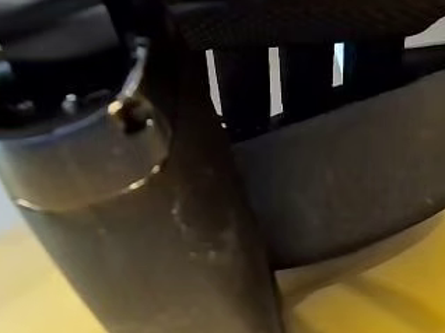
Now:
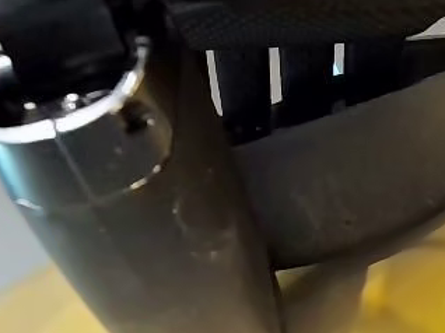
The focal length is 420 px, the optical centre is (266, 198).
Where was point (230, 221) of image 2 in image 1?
on the gripper
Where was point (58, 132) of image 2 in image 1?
moved
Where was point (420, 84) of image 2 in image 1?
on the gripper
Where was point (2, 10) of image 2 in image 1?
on the gripper
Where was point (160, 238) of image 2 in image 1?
on the gripper
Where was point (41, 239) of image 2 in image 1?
on the gripper
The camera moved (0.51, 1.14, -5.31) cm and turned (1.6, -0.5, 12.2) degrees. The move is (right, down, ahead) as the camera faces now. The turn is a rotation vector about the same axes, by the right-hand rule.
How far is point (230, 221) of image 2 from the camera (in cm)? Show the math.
Match in image 1: it moves with the camera, so can't triangulate
Depth ≈ 6.7 cm
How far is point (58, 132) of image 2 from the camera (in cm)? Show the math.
Match in image 1: it moved, so can't triangulate
Depth ≈ 5.0 cm
